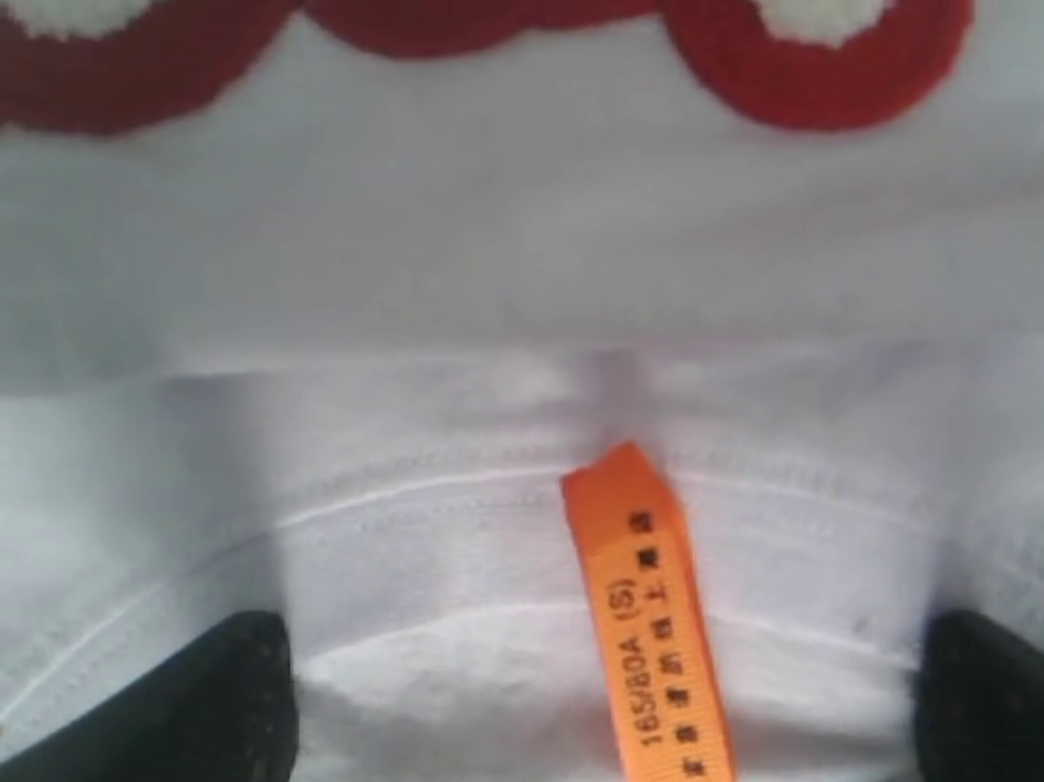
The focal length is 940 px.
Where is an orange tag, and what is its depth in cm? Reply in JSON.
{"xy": [625, 515], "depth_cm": 10.8}
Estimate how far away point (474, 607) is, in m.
0.116
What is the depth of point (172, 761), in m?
0.089
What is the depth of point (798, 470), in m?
0.111
